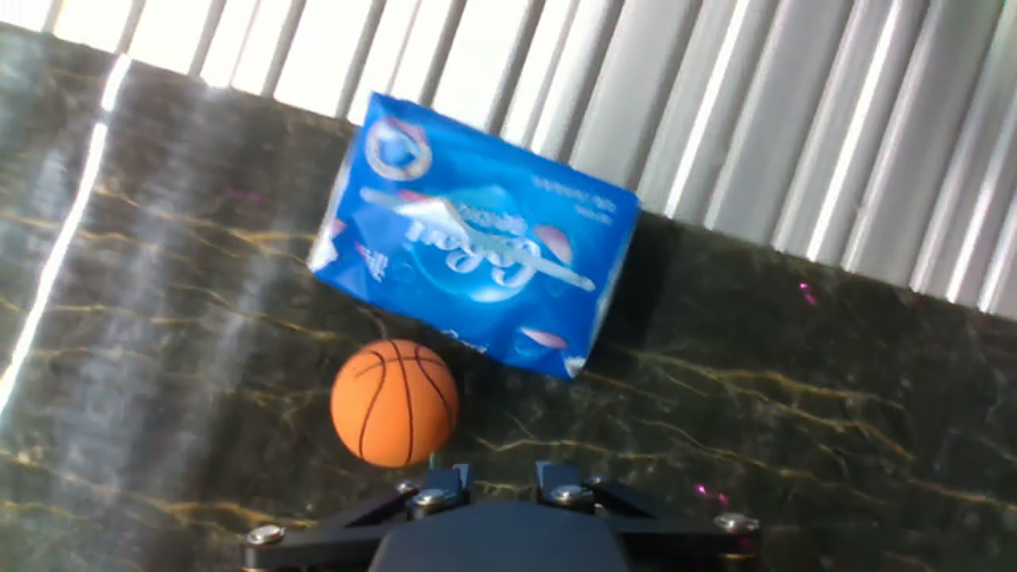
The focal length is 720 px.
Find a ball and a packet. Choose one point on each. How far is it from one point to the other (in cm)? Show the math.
Ball: at (393, 390), depth: about 32.4 cm
Packet: at (474, 237), depth: about 32.6 cm
Gap in the image plane: about 7.8 cm
Depth gap = 32.6 - 32.4 = 0.2 cm
Distance = sqrt(gap in the image plane^2 + depth gap^2) = sqrt(7.8^2 + 0.2^2) = 7.8 cm
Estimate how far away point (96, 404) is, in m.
0.38
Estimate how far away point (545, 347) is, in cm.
34.6
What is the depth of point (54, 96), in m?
0.38
